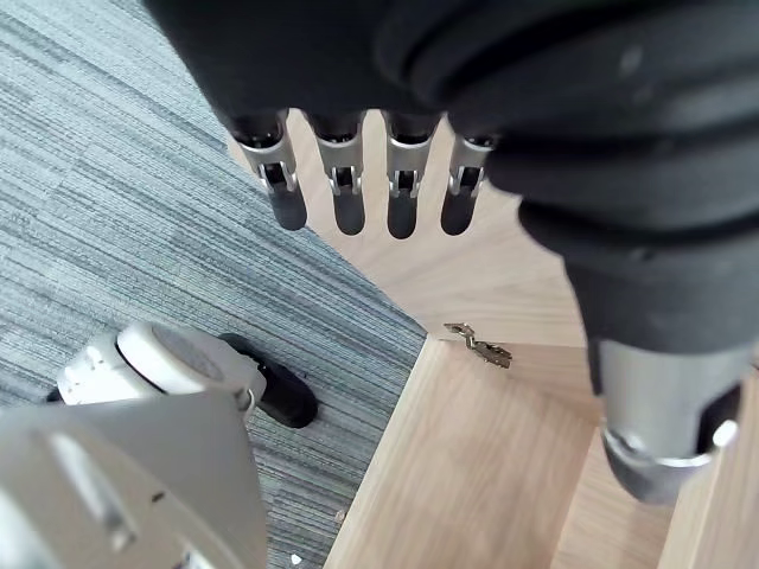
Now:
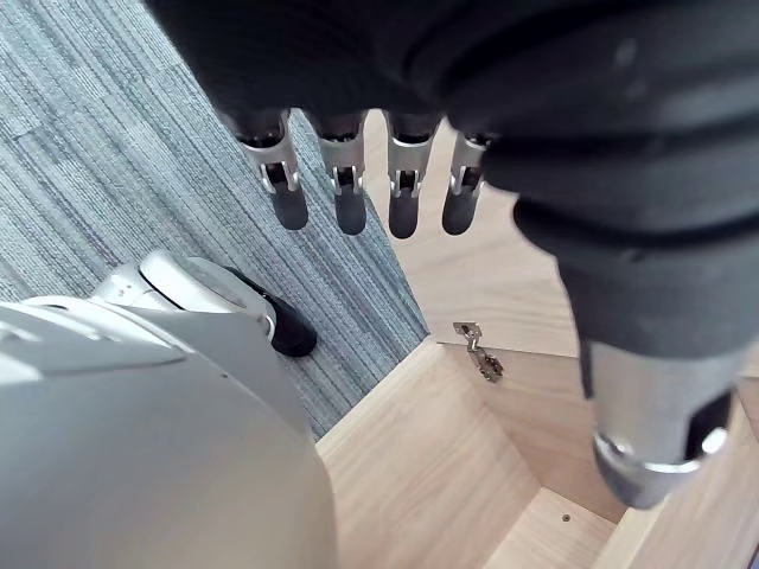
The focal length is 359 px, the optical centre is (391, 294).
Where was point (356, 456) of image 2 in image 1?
[403, 483]
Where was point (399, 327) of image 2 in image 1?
[397, 336]
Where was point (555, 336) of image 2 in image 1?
[543, 329]
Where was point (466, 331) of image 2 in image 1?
[459, 330]
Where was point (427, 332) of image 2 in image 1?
[426, 331]
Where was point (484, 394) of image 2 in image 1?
[504, 371]
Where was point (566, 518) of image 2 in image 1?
hidden
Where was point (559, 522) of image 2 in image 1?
hidden
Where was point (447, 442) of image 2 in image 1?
[486, 429]
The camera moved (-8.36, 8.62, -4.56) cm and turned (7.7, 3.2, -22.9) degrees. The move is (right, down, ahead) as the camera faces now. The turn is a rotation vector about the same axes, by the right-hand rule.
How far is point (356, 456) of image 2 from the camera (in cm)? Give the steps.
In image 1: (403, 483)
Lens distortion: small
Without the rotation = (403, 483) rotated by (-7.7, -3.2, 22.9) degrees = (292, 534)
Disparity in y = 534 - 456 = 78 px
Pixels from centre = 534 - 294 = 240 px
Depth = (focal length × move down - pixels from centre × move ahead) / disparity = (359 × 8.62 - 240 × (-4.56)) / 78 = (3094.58 - (-1094.4)) / 78 = 4188.98 / 78 = 53.7 cm
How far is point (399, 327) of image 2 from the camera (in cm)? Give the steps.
In image 1: (397, 336)
Lens distortion: small
Without the rotation = (397, 336) rotated by (-7.7, -3.2, 22.9) degrees = (350, 380)
Disparity in y = 380 - 327 = 53 px
Pixels from centre = 380 - 294 = 86 px
Depth = (focal length × move down - pixels from centre × move ahead) / disparity = (359 × 8.62 - 86 × (-4.56)) / 53 = (3094.58 - (-392.16)) / 53 = 3486.74 / 53 = 65.8 cm
